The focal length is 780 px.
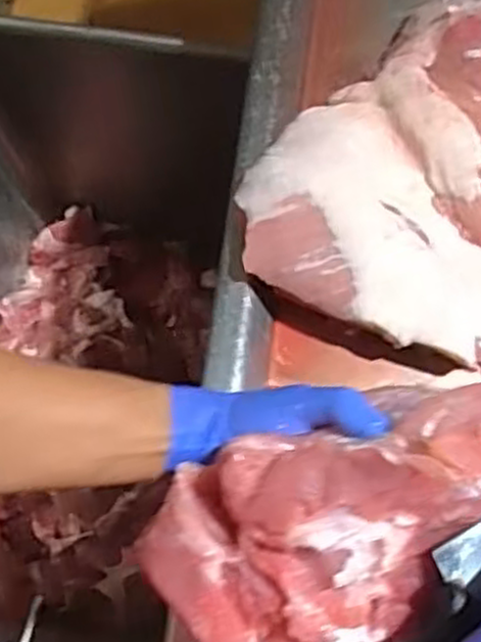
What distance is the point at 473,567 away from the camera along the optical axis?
1.246ft

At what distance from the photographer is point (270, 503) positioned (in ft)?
1.303

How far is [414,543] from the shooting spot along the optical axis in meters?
0.394

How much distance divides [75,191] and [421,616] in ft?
3.105

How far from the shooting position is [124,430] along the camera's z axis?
0.443 m

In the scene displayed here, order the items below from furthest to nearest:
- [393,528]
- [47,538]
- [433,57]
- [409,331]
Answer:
[47,538]
[433,57]
[409,331]
[393,528]

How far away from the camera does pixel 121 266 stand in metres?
1.246

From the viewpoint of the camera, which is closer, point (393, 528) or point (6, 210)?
point (393, 528)

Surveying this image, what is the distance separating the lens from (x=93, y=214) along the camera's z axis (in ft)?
3.990

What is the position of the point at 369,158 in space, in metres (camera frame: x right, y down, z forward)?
(0.091, -0.112, 0.550)

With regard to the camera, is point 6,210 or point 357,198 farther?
point 6,210

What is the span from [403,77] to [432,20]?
0.057 meters

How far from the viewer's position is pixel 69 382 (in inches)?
16.99

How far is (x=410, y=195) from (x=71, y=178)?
753mm

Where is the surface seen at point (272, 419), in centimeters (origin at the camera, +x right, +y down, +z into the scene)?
(1.9, 5.7, 44.3)

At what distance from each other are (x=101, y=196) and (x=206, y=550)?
2.852 feet

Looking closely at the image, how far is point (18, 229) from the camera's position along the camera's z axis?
1.215m

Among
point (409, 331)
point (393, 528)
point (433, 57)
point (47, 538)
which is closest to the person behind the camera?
point (393, 528)

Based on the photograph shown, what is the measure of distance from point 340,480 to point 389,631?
0.278ft

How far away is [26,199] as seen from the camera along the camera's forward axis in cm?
119.7

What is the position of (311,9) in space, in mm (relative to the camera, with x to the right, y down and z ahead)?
(59, -250, 645)

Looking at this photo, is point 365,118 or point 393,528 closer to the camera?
point 393,528

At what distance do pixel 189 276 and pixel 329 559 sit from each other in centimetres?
89.7
